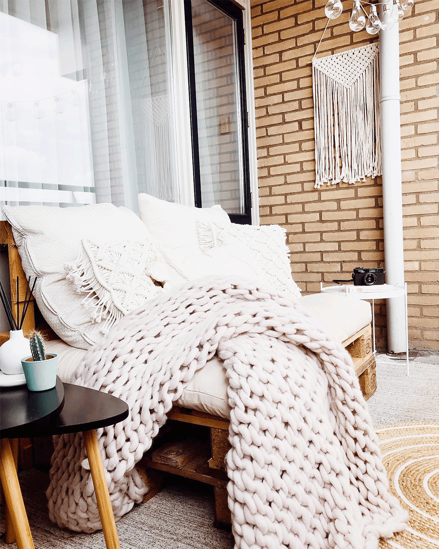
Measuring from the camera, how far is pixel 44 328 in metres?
1.68

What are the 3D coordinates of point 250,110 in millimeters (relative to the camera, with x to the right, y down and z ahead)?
(224, -1206, 3408)

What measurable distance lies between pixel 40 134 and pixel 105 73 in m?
0.55

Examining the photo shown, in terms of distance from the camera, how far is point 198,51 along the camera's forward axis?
9.67 ft

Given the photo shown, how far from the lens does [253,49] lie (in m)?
3.42

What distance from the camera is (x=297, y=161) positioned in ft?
10.8

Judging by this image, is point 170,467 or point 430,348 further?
point 430,348

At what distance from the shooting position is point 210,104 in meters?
3.06

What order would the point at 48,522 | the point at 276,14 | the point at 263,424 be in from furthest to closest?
the point at 276,14 > the point at 48,522 > the point at 263,424

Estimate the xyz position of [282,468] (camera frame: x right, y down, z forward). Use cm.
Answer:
(14, 42, 101)

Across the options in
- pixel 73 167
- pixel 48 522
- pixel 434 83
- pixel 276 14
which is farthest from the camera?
pixel 276 14

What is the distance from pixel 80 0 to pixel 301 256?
2053 millimetres

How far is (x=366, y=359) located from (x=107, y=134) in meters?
1.60

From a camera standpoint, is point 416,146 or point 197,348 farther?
point 416,146

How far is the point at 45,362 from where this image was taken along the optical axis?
3.21ft

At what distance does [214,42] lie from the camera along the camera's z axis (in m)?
3.09

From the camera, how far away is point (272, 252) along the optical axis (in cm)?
216

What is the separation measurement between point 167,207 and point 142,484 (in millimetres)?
1142

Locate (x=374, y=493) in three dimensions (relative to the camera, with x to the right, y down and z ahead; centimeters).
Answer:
(39, 55, 117)

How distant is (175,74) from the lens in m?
2.72

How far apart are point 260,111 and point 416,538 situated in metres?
2.95

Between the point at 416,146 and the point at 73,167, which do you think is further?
the point at 416,146

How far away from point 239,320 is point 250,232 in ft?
3.34
